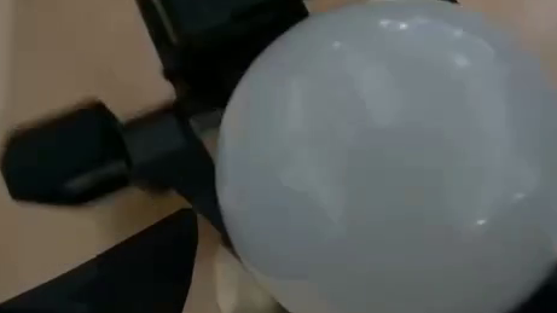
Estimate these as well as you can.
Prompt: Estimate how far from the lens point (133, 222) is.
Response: 0.202 m.

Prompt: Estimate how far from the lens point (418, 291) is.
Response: 0.064 m.

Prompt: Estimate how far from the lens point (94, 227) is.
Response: 0.202 m.

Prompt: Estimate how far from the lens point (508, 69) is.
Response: 0.066 m.

